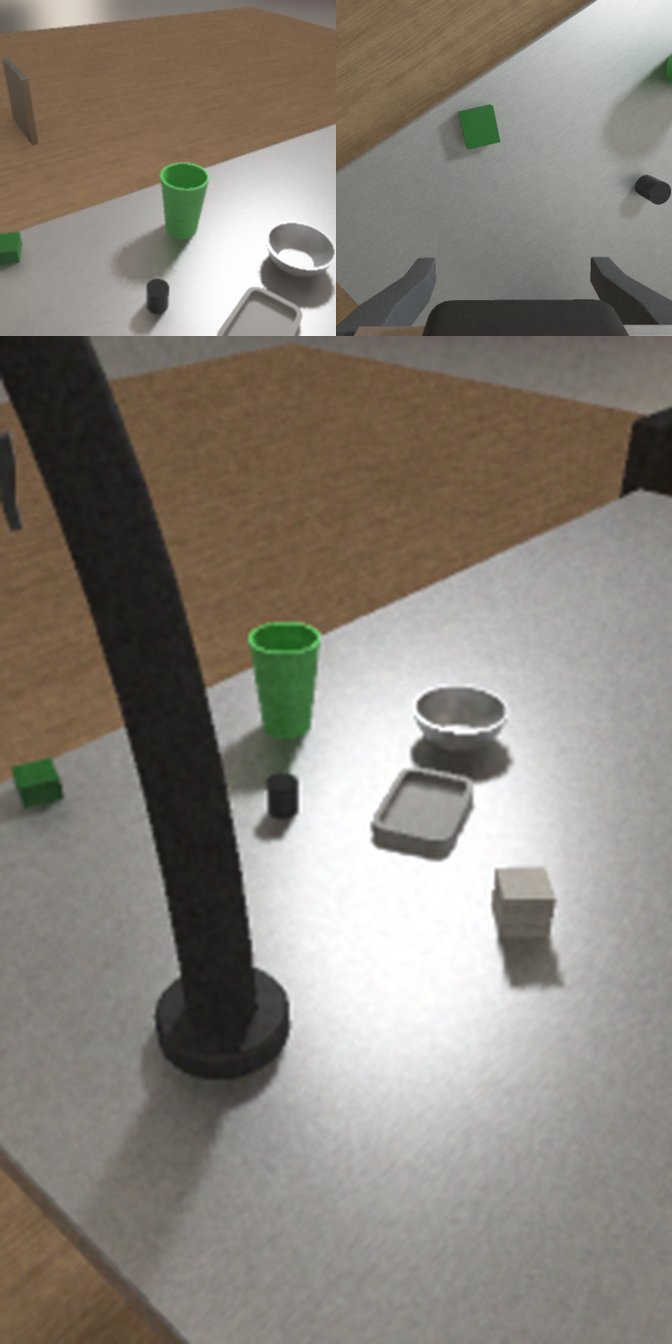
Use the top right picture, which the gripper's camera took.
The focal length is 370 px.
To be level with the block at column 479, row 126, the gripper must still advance 8.6 inches.
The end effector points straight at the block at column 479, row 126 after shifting 1.1 inches to the left and 2.2 inches up.
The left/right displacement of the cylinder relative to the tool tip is 6.7 inches to the right.
